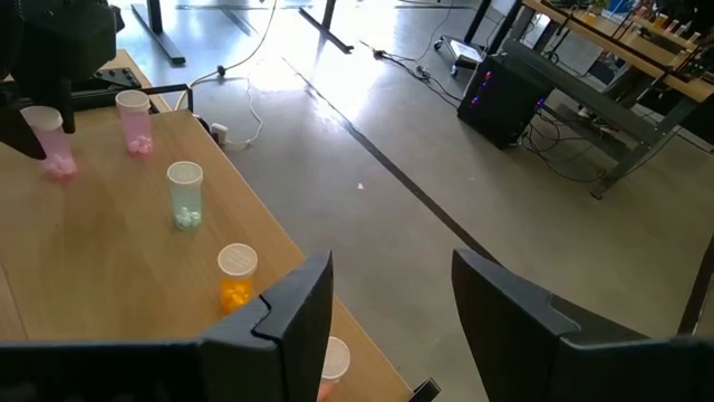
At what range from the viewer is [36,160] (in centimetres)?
32.4

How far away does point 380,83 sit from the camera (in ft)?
9.056

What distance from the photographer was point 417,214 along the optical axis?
6.264ft

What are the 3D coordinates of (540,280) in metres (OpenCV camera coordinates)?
(0.901, 0.408, 1.839)

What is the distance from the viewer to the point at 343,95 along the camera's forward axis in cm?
249.9

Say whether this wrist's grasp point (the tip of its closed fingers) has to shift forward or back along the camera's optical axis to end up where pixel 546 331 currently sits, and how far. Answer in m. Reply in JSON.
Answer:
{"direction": "back", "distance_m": 0.047}

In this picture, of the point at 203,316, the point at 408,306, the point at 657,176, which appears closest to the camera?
the point at 203,316

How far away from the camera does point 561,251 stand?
2.048 m

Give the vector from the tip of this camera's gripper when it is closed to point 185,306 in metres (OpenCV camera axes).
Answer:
(-0.149, 0.063, 0.168)

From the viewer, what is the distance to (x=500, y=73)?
2.419m

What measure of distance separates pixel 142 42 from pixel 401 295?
7.299 ft

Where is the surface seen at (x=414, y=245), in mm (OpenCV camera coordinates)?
(243, 213, 1755)

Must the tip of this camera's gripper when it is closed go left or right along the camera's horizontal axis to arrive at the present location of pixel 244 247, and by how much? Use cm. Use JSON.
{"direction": "left", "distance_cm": 9.6}

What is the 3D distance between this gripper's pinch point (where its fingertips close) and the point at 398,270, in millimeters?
1549

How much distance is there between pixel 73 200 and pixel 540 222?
2287mm

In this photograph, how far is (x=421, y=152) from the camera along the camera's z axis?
230.1cm

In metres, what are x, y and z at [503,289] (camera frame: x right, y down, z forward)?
(0.030, 0.019, 0.077)

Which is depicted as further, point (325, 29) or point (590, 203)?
point (325, 29)

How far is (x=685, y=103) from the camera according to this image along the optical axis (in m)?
2.100

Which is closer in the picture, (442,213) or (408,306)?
(408,306)

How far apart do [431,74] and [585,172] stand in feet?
4.827

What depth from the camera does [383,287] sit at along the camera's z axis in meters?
1.540

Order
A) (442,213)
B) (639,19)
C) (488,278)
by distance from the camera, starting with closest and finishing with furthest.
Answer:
(488,278)
(442,213)
(639,19)

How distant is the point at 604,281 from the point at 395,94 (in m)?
1.819

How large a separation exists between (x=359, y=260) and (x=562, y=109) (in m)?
2.165

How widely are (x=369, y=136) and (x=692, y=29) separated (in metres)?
1.935

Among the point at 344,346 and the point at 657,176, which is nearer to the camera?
the point at 344,346
